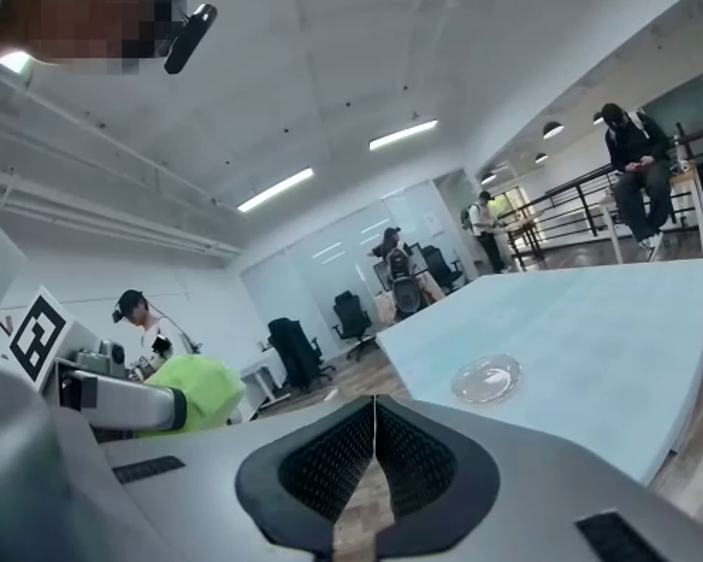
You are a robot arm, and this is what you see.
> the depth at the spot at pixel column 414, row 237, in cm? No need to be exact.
400 cm
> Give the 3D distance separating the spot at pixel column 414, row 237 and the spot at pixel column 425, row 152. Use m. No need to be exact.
1.90 m
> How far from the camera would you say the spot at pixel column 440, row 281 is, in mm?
3516 mm
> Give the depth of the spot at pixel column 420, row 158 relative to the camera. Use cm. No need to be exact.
399 cm
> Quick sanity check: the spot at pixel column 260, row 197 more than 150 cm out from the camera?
yes
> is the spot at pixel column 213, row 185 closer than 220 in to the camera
yes
